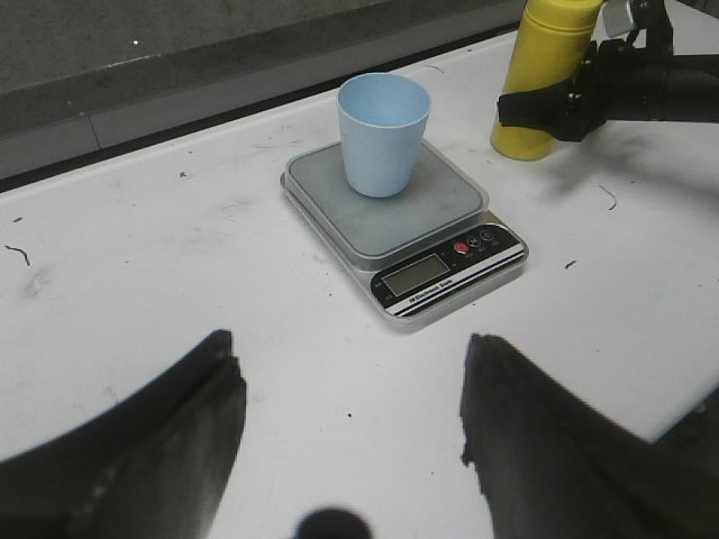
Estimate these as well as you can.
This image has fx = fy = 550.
From the lens, the spot at (607, 237) is about 51.1 centimetres away.
Along the camera's viewing axis, the spot at (289, 111) is 62.2 centimetres out.
Looking through the camera, the spot at (181, 449) is about 7.7 centimetres away.
From the viewpoint of this photo, the spot at (606, 436) is 7.6 centimetres away.
The spot at (454, 280) has a depth from the camera of 44.0 centimetres.
The range from the camera to the spot at (492, 398) is 10.0 centimetres.
The vector from the spot at (265, 362) to the spot at (492, 398) has a length of 32.3 centimetres.
The distance between the lens and the spot at (265, 362) is 40.4 centimetres.
